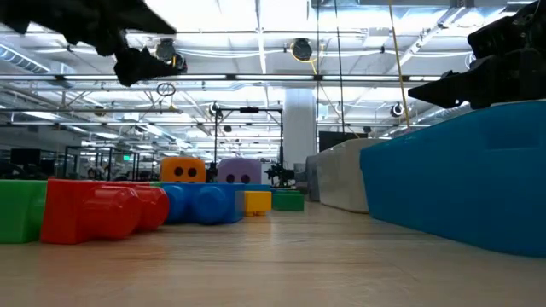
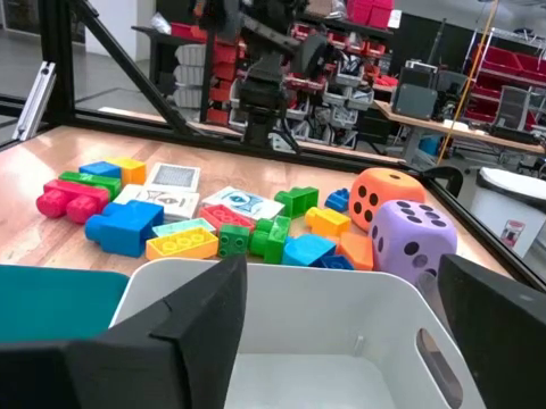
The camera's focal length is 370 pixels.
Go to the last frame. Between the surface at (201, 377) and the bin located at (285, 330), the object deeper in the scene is the bin located at (285, 330).
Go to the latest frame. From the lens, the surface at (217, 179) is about 60.7 centimeters away.
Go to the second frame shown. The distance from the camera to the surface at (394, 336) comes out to 27.0 centimeters.
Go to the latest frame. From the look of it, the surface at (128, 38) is 406.0 centimeters from the camera.
